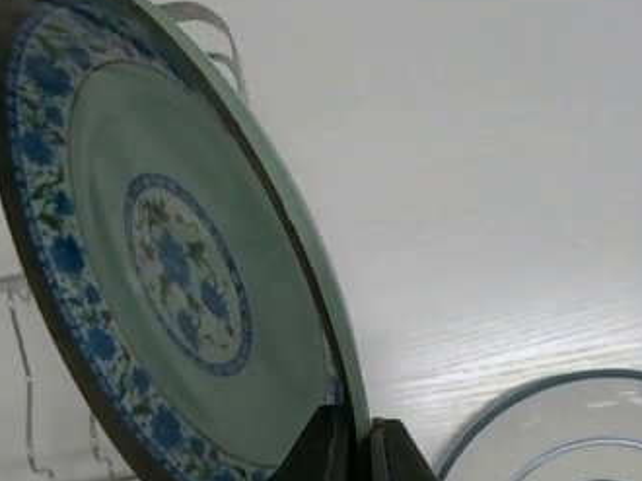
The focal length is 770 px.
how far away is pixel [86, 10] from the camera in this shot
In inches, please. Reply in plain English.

Around 6.8 inches.

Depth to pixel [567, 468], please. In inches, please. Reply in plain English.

That's 14.9 inches.

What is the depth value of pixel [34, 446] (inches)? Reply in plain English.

15.7 inches, roughly.

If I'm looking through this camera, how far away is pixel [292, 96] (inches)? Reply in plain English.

Depth: 17.1 inches.

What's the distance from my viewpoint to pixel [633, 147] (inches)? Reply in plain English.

Depth: 16.4 inches.

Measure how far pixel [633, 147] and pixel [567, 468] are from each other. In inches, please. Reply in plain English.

7.0 inches

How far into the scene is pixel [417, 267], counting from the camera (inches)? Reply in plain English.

Roughly 16.1 inches from the viewpoint.

